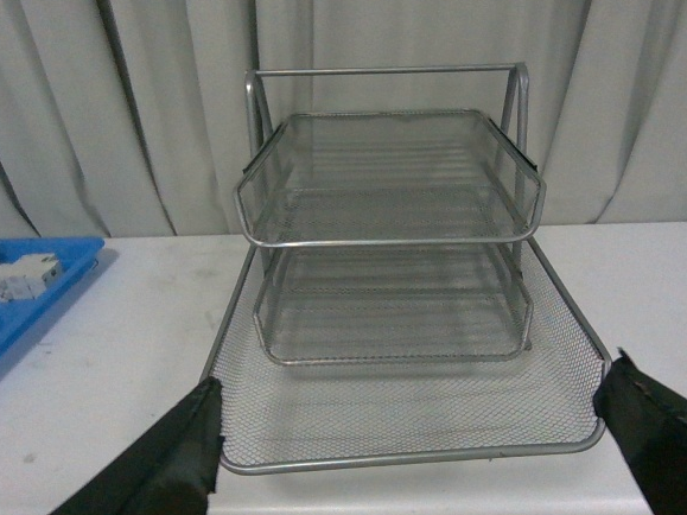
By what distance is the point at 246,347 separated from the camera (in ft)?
1.181

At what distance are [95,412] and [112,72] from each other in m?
0.433

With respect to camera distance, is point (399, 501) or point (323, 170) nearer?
point (399, 501)

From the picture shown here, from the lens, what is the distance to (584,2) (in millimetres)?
572

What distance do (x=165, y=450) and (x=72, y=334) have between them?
1.887 ft

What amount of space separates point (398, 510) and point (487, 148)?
495mm

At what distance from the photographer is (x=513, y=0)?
0.570 meters

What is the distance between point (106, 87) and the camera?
0.633 meters

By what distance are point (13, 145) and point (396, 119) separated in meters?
0.538

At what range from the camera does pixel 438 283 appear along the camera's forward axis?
0.605 metres

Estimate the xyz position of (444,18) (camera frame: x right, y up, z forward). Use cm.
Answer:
(12.5, 29.5, 58.6)

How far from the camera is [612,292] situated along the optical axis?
1.954 feet

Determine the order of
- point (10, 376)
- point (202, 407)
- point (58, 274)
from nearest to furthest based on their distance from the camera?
point (202, 407), point (10, 376), point (58, 274)

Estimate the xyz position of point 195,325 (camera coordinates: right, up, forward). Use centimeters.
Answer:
(-17.8, -8.3, 57.0)

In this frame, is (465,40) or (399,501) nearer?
(399,501)

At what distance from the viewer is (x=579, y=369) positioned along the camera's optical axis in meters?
0.302

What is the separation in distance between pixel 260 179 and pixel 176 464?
18.24 inches

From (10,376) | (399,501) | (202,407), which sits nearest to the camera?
(202,407)

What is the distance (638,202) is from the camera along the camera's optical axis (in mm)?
686

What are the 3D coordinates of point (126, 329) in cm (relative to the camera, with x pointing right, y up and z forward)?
(-26.1, -8.7, 57.0)

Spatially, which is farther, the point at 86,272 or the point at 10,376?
the point at 86,272

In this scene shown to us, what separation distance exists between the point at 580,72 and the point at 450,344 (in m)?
0.399

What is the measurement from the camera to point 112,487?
0.068 meters
